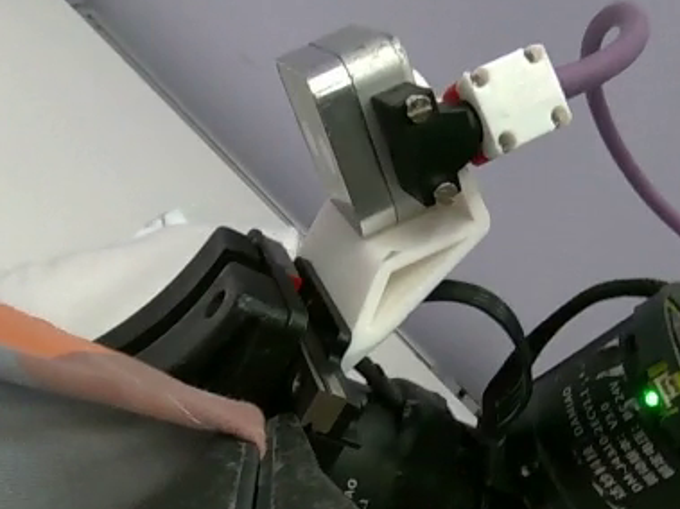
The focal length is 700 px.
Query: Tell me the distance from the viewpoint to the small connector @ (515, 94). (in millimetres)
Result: The depth is 144 millimetres.
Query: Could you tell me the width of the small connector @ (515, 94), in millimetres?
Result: I'd put it at 19 millimetres.
